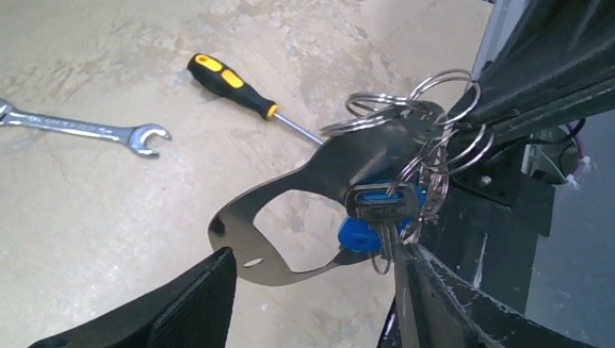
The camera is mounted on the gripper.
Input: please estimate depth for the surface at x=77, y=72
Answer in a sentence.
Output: The distance from the camera to the surface at x=77, y=72 is 475 millimetres.
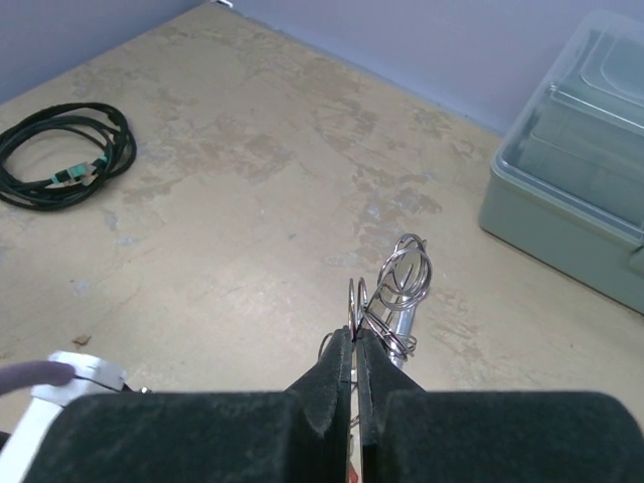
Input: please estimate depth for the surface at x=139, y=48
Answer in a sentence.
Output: The distance from the camera to the surface at x=139, y=48 is 750 millimetres.
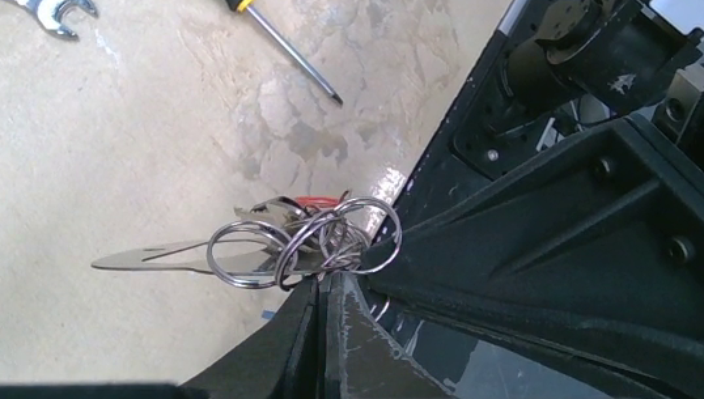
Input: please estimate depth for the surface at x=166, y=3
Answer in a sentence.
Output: The distance from the camera to the surface at x=166, y=3 is 398 millimetres.
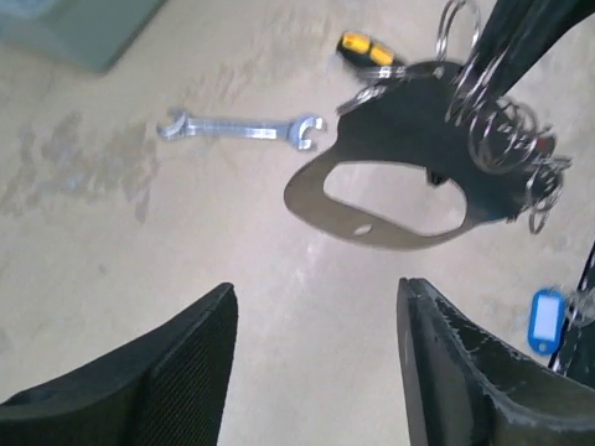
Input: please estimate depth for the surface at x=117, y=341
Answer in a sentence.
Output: The distance from the camera to the surface at x=117, y=341 is 464 millimetres.
